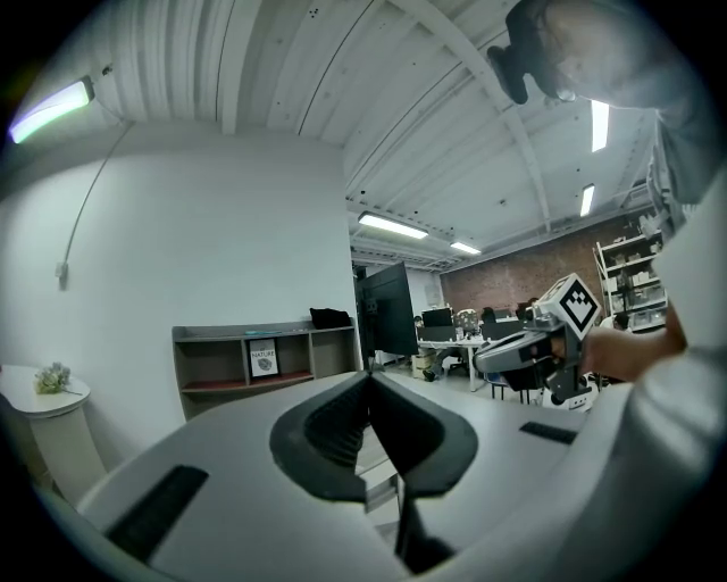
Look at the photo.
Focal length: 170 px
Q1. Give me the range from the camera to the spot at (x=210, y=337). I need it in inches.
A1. 25.0 in

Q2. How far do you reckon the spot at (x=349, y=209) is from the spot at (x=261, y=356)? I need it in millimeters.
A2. 2137 mm

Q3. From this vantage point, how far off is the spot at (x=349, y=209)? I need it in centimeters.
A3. 227.7 cm

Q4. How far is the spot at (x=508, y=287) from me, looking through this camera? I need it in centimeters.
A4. 419.6 cm

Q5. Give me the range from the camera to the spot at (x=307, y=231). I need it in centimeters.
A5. 103.8 cm

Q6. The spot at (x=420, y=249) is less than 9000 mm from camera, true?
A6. Yes

